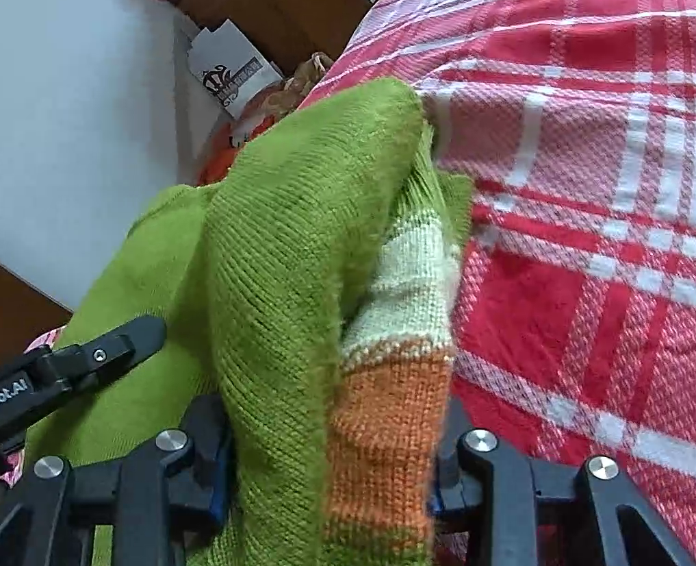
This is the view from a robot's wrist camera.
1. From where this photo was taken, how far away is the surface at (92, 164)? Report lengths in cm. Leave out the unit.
132.2
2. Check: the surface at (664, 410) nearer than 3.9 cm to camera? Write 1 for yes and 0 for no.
0
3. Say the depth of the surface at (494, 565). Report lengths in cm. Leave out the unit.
5.0
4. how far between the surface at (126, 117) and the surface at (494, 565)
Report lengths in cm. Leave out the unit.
170.9
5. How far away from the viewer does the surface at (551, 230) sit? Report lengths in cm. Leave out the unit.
10.6
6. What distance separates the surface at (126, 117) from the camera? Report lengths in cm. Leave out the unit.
136.0
